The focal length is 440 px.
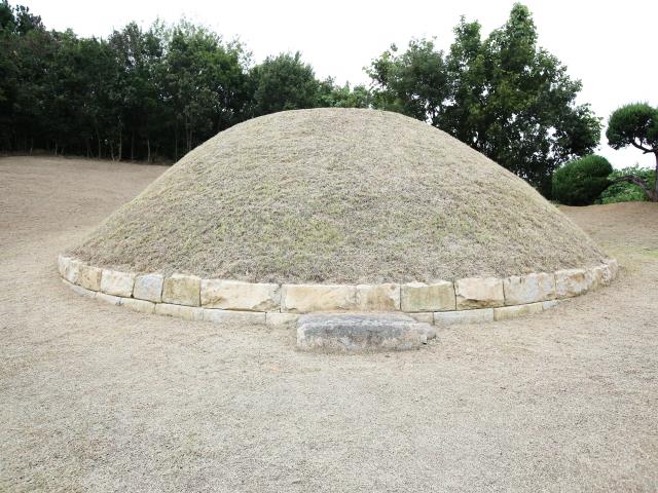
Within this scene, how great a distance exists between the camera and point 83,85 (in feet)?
71.9

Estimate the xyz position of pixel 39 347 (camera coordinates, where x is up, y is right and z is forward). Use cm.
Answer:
(-101, -289, 438)

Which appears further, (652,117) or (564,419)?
(652,117)

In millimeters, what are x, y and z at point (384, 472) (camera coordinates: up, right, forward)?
(-1267, 307, 2447)

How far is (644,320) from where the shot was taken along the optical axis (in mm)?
5109

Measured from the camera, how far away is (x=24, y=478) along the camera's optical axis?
2.43 metres

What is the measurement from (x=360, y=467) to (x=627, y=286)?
606 centimetres

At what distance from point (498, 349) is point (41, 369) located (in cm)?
421

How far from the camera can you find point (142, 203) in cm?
720

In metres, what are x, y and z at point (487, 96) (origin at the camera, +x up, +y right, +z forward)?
(6.31, 6.65, 18.34)

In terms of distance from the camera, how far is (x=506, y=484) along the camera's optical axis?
2361 mm

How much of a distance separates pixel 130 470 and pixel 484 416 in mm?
2278

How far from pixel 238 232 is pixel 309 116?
3.45 meters

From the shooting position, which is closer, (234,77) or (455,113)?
(455,113)

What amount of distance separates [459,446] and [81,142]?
26870 mm

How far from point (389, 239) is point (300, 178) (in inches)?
68.5

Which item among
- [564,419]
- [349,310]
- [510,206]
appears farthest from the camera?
[510,206]

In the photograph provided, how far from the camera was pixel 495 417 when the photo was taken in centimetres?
302

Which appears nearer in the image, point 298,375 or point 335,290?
point 298,375

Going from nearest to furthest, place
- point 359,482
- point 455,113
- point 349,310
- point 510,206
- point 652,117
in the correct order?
point 359,482 < point 349,310 < point 510,206 < point 652,117 < point 455,113

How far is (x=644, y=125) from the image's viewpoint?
13.6 m

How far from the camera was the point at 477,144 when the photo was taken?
19203mm

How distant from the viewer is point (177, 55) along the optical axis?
23.0m
